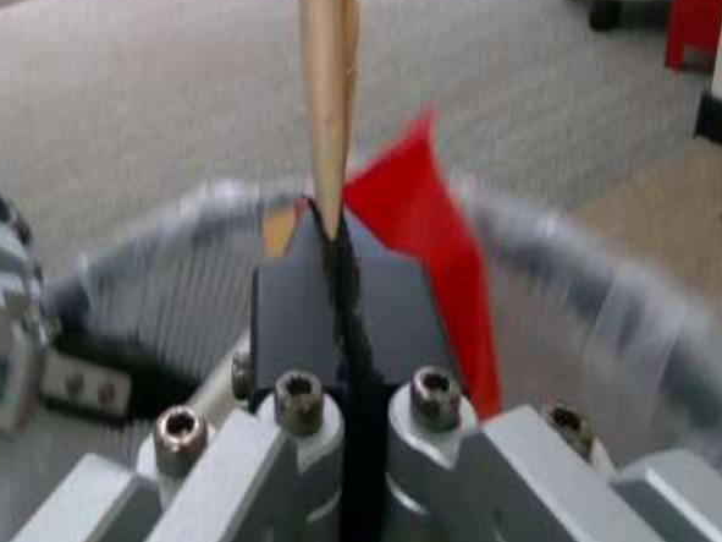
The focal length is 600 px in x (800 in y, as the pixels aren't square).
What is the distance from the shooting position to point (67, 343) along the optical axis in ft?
0.580

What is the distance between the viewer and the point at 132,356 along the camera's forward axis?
0.597 ft

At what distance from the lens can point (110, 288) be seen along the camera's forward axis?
0.177 metres

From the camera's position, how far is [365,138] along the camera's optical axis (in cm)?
110.8

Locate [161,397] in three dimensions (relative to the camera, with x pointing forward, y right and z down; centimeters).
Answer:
(18.7, -6.4, 3.1)

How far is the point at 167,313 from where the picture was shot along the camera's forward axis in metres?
0.181

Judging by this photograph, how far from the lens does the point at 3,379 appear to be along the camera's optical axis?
162mm

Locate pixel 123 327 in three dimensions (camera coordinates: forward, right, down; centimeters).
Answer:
(18.1, -7.5, 1.3)

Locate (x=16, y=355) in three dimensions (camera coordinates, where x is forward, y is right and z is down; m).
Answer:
(0.163, -0.101, 0.019)

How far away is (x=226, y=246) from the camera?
0.582 ft

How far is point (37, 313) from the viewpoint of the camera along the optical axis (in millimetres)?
171

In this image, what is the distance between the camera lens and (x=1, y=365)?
0.530 feet
